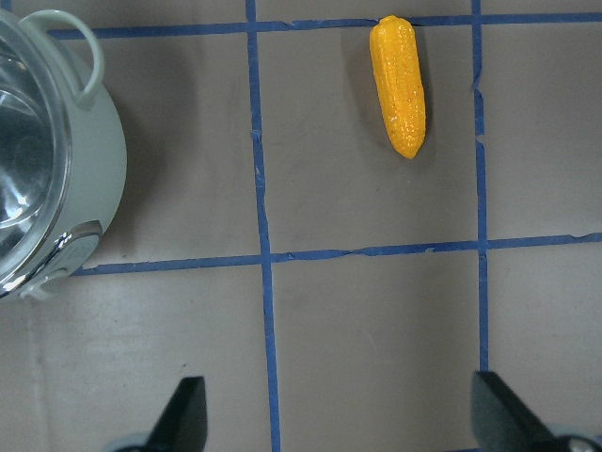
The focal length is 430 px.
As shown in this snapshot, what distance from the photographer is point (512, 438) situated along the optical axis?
11.6cm

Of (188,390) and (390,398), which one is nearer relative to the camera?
(188,390)

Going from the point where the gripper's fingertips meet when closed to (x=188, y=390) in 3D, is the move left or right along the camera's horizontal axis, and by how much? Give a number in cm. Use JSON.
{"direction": "left", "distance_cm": 4.7}

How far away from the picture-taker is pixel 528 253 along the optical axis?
1.561 ft

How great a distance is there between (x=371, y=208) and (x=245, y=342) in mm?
195

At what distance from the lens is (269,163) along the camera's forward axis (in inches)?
17.76

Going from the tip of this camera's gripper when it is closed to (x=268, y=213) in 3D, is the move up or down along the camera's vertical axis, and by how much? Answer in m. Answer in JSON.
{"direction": "up", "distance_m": 0.070}

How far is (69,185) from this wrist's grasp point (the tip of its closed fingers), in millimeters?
258

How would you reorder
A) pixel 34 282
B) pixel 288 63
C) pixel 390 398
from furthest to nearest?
pixel 390 398, pixel 288 63, pixel 34 282

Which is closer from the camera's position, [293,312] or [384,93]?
[384,93]

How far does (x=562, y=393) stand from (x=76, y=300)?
1.782ft

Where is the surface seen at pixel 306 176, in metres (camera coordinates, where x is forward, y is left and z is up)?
(0.455, 0.001, 0.049)

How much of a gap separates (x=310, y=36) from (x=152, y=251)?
0.275 metres

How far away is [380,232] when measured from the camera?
0.464 metres

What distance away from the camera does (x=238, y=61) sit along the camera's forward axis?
0.441 meters

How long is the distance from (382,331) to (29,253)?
33.9 cm

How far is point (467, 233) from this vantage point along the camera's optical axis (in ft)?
1.541

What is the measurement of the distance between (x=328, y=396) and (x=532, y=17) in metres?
0.460

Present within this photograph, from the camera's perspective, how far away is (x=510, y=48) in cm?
45.6

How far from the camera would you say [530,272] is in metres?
0.478

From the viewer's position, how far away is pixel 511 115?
1.517 ft

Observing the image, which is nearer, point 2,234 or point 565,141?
point 2,234

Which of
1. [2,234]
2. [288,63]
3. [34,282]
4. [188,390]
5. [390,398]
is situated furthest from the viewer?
[390,398]

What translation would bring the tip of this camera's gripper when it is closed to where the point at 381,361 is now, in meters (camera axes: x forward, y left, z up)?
(0.316, -0.071, -0.091)

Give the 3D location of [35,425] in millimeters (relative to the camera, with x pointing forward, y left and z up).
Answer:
(458, 288, -214)

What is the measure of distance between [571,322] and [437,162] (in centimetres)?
23.7

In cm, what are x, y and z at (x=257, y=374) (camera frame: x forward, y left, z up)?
(46.8, 5.3, -16.3)
